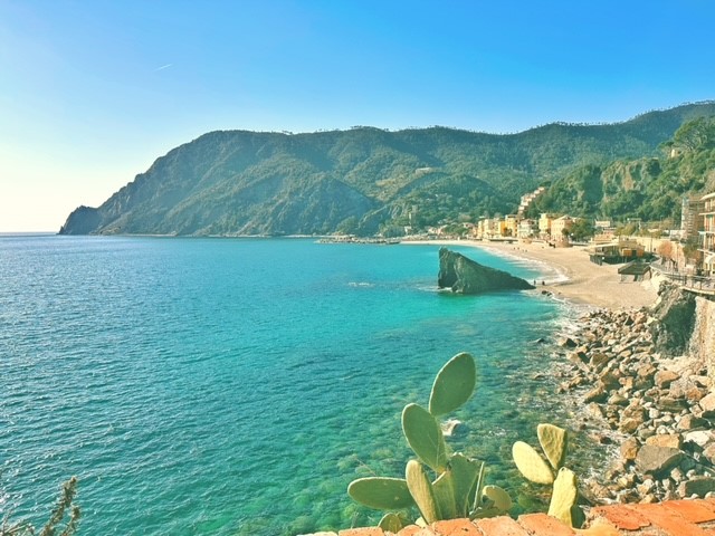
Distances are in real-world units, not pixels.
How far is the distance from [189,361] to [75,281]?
56299 millimetres

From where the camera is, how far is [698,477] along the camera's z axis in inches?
449

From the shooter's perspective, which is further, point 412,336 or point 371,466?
point 412,336

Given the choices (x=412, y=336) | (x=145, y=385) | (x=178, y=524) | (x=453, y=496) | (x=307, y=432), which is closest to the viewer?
(x=453, y=496)

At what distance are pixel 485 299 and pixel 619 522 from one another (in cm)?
4391

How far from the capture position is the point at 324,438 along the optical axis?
615 inches

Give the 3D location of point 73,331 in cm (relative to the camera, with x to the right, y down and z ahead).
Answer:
(-2152, 478, 3475)

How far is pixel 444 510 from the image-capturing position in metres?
4.23

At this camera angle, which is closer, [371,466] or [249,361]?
[371,466]

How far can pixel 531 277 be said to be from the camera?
60.4 m

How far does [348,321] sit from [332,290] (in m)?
17.9

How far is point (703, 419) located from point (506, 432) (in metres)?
6.33

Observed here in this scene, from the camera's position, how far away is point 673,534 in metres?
2.41

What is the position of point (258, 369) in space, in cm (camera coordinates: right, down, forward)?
(-513, 525, 2384)

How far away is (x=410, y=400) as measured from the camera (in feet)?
60.2

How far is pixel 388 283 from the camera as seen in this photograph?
59281 mm

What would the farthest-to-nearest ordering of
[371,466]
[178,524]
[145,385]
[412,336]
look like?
1. [412,336]
2. [145,385]
3. [371,466]
4. [178,524]

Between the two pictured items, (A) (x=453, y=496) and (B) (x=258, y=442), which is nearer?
(A) (x=453, y=496)

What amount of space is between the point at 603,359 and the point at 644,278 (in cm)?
3278

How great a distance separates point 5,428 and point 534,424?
19213mm

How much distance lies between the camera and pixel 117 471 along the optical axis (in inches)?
540

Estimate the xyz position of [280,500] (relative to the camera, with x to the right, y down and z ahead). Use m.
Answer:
(-2.03, 6.18, 12.18)

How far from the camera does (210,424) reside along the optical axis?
16906mm
